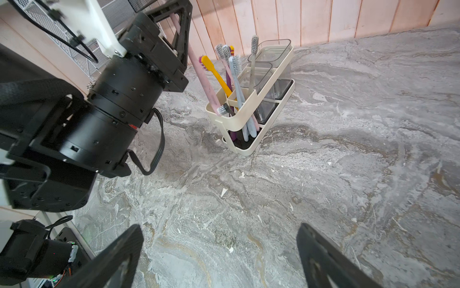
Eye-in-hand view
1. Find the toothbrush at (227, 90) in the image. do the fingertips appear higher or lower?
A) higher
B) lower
B)
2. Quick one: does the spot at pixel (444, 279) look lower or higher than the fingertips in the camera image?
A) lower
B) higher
A)
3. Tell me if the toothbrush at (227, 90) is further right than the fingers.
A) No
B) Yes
B)
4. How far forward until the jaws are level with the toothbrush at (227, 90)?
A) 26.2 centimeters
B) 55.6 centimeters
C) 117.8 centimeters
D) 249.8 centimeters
A)
